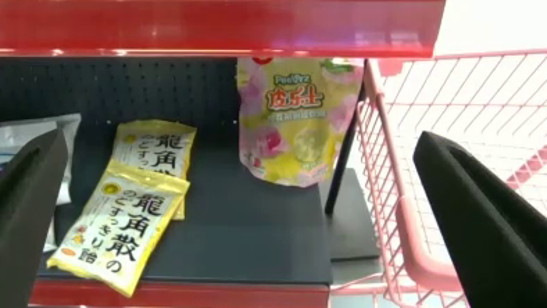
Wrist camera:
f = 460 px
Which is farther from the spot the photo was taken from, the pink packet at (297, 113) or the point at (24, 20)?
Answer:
pink packet at (297, 113)
